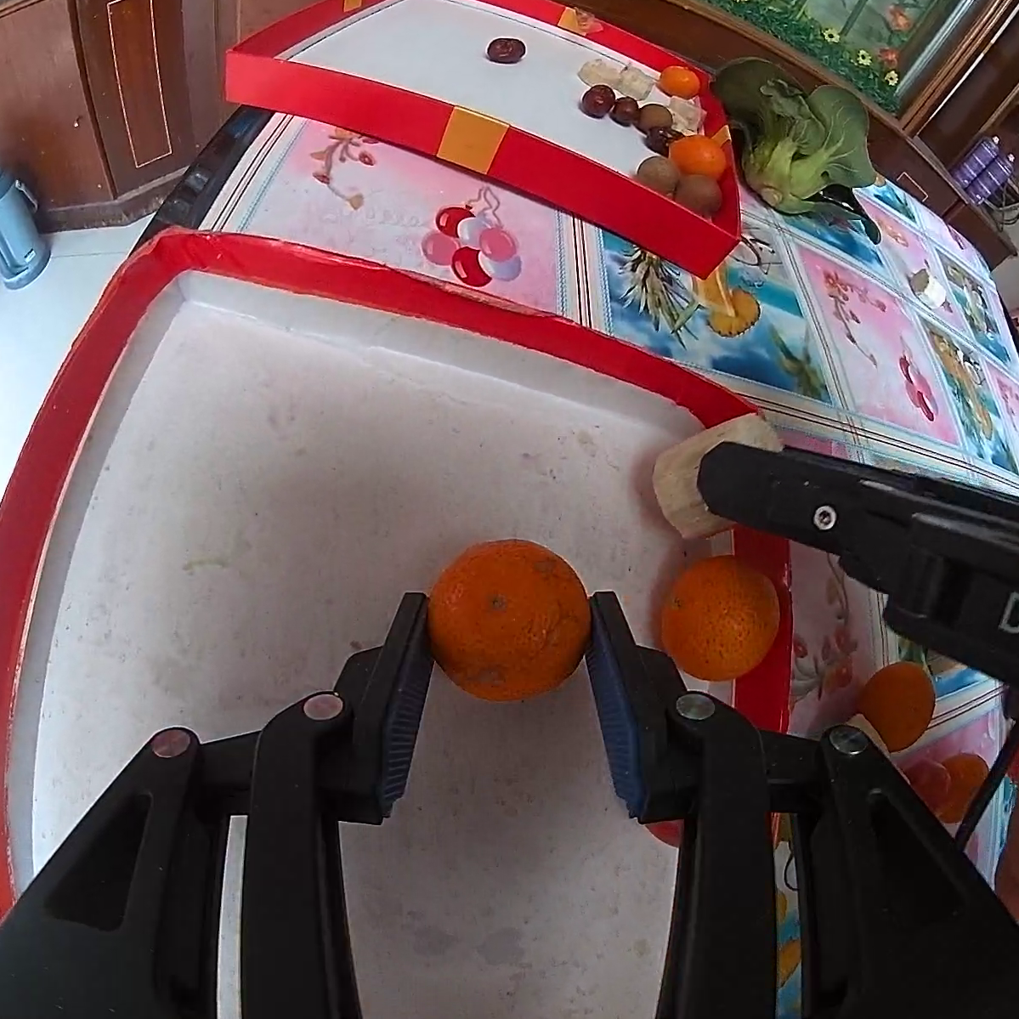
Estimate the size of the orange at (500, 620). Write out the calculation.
Physical span ≈ 3.4 cm
Edges: (429, 630), (589, 609)
Span in pixels = √((589 − 429)² + (630 − 609)²) = 161 px
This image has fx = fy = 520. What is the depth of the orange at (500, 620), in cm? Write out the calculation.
Distance = focal length × physical span ÷ span in pixels = 520 × 3.4 ÷ 161 = 11.0 cm
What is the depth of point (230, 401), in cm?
13.4
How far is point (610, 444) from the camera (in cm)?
16.9
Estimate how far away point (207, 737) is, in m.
0.100
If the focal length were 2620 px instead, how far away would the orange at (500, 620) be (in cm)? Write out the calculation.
Distance = focal length × physical span ÷ span in pixels = 2620 × 3.4 ÷ 161 = 55.3 cm
